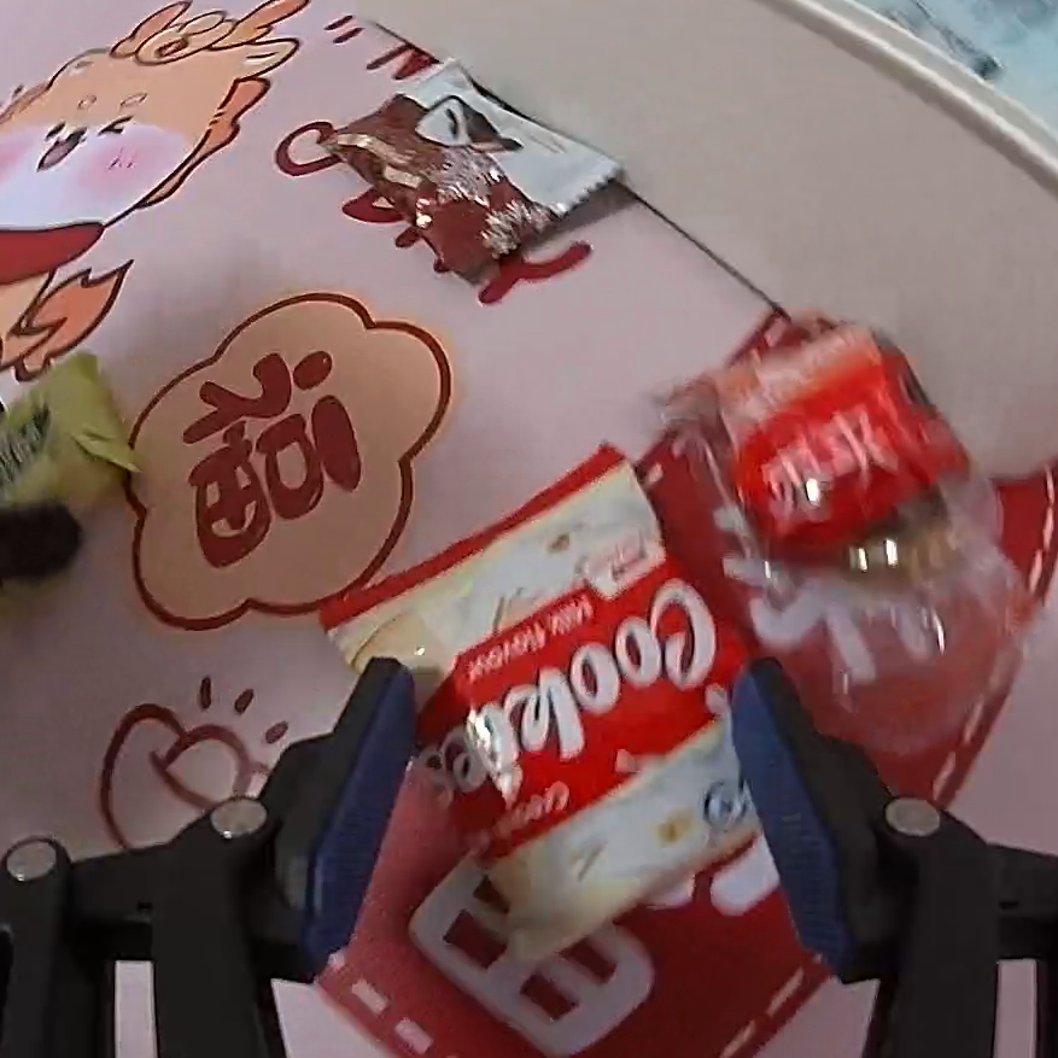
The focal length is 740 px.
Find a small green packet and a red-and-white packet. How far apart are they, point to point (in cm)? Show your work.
Small green packet: pixel (57, 443), depth ≈ 14.6 cm
Red-and-white packet: pixel (572, 666), depth ≈ 12.2 cm
Offset in the image plane ≈ 13.0 cm
Depth offset = 14.6 - 12.2 = 2.4 cm
Distance = √(offset in the image plane² + depth offset²) = √(13.0² + 2.4²) = 13.2 cm
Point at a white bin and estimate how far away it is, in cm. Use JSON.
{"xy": [813, 144], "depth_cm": 12.4}
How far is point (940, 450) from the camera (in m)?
0.123
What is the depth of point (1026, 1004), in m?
0.102
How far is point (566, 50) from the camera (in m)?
0.165
